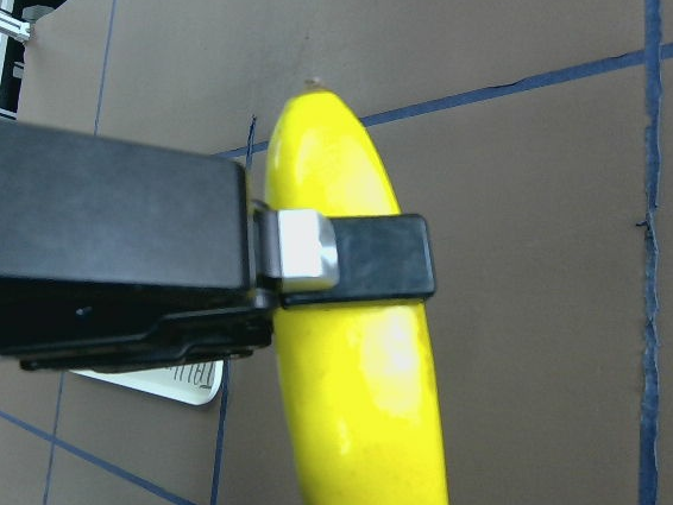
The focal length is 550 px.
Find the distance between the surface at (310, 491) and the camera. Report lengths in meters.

0.139 m

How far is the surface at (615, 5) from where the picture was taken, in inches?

15.0 in

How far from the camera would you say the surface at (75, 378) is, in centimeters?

81.0 cm

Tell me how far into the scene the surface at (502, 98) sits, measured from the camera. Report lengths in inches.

16.8 in

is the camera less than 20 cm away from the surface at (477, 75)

no

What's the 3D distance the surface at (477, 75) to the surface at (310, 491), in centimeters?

38.4 cm

